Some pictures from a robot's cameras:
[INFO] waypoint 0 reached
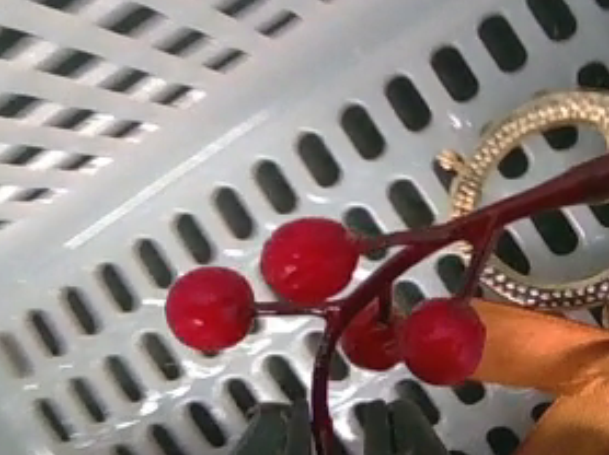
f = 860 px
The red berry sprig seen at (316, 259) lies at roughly 9.3 centimetres from the camera.
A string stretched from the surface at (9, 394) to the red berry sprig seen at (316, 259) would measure 11.0 centimetres.
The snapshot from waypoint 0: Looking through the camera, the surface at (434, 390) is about 15.9 centimetres away.
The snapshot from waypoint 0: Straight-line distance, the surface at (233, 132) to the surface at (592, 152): 6.3 centimetres.
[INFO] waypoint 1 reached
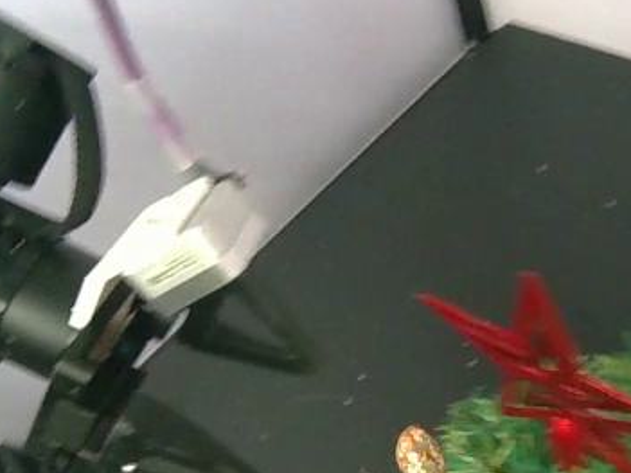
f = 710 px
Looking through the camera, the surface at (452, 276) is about 65.6 centimetres away.
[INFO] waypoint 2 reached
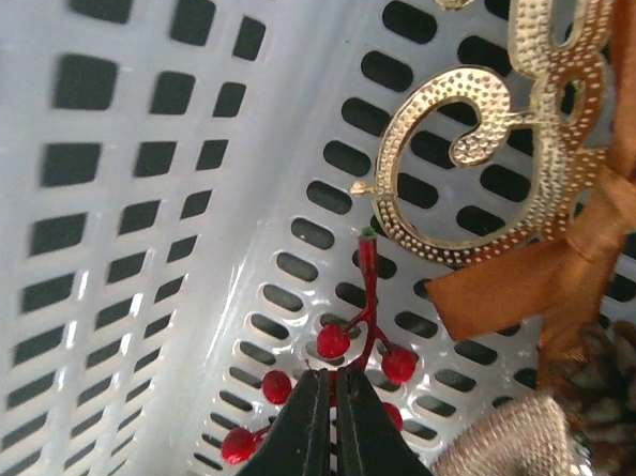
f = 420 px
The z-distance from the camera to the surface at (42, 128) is 4.8 centimetres.
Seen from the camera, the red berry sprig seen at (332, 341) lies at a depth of 10.2 centimetres.
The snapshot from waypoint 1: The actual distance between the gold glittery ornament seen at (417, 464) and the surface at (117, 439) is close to 20.1 centimetres.
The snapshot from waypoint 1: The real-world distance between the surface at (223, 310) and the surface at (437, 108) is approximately 52.2 centimetres.
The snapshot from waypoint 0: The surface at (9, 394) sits 17.8 centimetres from the camera.
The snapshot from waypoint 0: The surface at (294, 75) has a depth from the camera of 14.8 centimetres.
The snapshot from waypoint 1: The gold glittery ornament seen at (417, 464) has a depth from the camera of 8.5 centimetres.
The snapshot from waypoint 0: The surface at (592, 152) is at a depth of 14.3 centimetres.
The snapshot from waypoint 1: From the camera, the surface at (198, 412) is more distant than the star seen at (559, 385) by 48.6 centimetres.
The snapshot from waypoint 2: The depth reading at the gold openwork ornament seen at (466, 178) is 8.6 centimetres.
